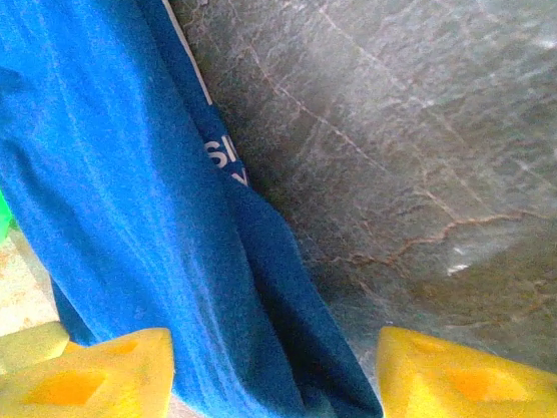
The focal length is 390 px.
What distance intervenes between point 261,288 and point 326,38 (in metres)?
0.06

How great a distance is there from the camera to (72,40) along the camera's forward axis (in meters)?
0.10

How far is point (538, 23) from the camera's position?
51mm

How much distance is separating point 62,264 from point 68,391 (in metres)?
0.13

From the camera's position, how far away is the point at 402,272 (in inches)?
3.45

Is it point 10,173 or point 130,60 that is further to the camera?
point 10,173

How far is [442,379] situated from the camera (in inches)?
2.69

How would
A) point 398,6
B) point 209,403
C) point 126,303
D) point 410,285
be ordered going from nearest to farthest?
point 398,6 → point 410,285 → point 209,403 → point 126,303

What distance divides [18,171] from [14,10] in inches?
3.49

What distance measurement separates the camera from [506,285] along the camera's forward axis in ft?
0.24

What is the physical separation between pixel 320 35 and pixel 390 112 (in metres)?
0.02

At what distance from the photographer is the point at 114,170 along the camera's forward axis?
11.5 centimetres

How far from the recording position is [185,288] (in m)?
0.10

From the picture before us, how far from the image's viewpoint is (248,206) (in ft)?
0.33

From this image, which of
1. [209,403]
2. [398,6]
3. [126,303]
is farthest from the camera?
[126,303]

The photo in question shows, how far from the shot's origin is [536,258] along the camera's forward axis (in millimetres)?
66

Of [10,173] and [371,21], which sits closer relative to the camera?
[371,21]

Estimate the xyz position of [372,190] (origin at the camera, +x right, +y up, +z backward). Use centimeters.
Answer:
(2.0, 0.4, -8.3)

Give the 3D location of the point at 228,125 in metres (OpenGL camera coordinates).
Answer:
(-0.014, 0.023, -0.106)

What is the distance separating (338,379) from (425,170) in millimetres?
59

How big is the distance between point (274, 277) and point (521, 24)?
0.07 m

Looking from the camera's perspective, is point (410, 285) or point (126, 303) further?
point (126, 303)

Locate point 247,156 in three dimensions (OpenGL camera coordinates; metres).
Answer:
(-0.008, 0.014, -0.106)
